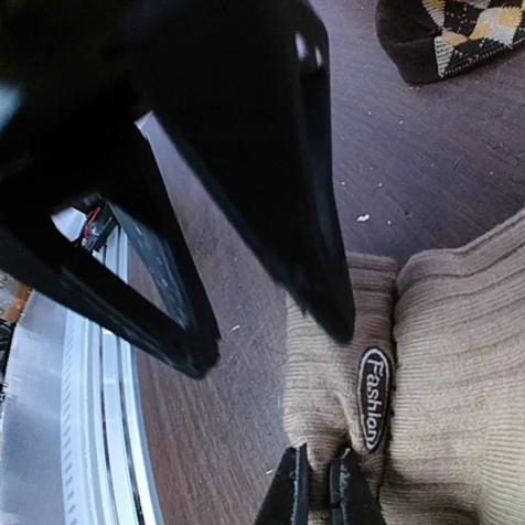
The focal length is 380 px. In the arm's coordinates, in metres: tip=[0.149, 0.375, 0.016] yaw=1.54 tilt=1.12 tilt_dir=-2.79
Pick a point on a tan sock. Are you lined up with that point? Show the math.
Tan sock: at (322, 394)
Going straight down, the gripper lands at: (343, 463)
Gap right in the picture ≈ 0.007 m (measured parallel to the ground, though from here the point appears left of the landing spot)
Gap up in the picture ≈ 0.017 m
Picture right, in the arm's axes = (cos(yaw), sin(yaw)) = (cos(1.54), sin(1.54)) = (0.031, 1.000)
Picture up, in the arm's axes = (-sin(yaw), cos(yaw)) = (-1.000, 0.031)
Move = gap right × picture right + gap up × picture up = 0.007 × (0.031, 1.000) + 0.017 × (-1.000, 0.031) = (-0.017, 0.008) m
Target = tip + move = (0.149, 0.375) + (-0.017, 0.008) = (0.132, 0.383) m
Distance to move = √((-0.017)² + 0.008²) = 0.019 m
Lined up (within 0.02 m)? 0.019 < 0.02, so yes
